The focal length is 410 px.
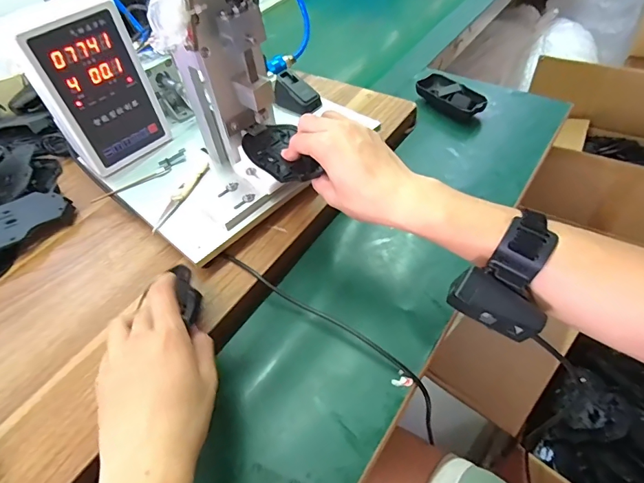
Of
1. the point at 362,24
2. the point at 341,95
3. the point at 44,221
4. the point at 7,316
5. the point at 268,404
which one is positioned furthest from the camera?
the point at 362,24

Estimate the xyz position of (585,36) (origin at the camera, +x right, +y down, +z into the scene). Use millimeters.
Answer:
(831, -645, 1307)

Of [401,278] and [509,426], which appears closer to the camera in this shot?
[401,278]

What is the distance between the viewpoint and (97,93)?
0.475 metres

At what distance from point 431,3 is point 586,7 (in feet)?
2.625

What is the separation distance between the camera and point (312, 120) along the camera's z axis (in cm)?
41.5

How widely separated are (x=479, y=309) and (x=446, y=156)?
318 millimetres

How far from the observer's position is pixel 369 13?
4.015 ft

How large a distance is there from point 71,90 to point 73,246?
0.576ft

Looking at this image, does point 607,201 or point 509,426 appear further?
point 607,201

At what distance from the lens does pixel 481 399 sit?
2.308 feet

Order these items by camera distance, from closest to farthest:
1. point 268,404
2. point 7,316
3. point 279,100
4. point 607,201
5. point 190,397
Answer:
point 190,397, point 268,404, point 7,316, point 279,100, point 607,201

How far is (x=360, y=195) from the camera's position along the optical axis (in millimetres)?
372

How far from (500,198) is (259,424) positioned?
392 millimetres

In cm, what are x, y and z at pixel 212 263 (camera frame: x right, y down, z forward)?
(-11.9, 2.3, 44.9)

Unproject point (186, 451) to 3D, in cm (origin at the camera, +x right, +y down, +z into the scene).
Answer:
(-8.8, 13.7, 27.1)

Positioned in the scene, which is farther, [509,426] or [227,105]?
[509,426]

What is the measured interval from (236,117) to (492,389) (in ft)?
1.989

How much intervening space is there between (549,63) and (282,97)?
83.0cm

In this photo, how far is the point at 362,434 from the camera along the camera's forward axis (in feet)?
1.163

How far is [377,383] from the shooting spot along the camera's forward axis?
0.385 metres

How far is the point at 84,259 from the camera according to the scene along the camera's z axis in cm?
47.2

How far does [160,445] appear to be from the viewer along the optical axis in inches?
10.31
